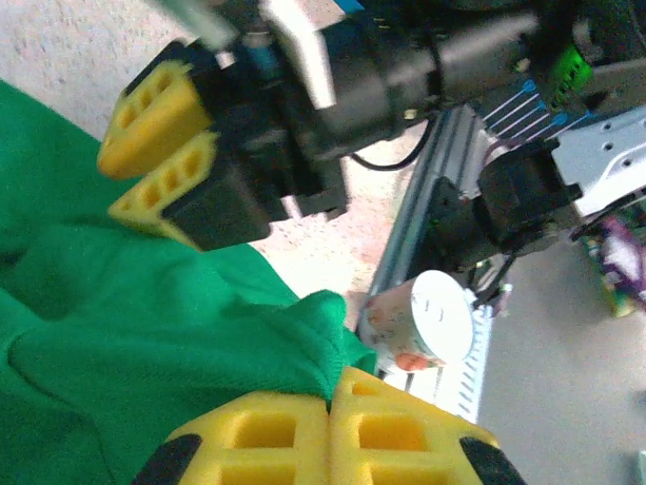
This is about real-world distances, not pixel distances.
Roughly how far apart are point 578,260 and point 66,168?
70.4 centimetres

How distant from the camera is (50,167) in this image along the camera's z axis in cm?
24.9

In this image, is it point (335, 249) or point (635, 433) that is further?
point (635, 433)

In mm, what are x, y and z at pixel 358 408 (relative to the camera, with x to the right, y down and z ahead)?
(6, 29, 71)

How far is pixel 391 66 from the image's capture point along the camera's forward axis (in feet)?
0.546

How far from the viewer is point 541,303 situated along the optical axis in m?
0.539

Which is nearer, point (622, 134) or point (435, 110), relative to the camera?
point (435, 110)

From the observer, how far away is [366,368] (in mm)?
306

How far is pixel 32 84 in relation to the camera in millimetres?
274

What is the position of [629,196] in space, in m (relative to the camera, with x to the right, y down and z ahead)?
(0.248, -0.037, 0.328)

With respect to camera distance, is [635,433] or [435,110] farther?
[635,433]

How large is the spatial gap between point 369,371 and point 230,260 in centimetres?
13.2

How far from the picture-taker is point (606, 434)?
0.499 m

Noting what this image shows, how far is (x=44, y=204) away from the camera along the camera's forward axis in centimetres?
23.6

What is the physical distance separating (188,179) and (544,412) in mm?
463

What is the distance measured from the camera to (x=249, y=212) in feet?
0.566

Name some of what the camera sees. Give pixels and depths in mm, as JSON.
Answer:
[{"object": "cloth", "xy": [301, 328], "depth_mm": 85}]

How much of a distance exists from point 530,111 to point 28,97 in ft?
2.080
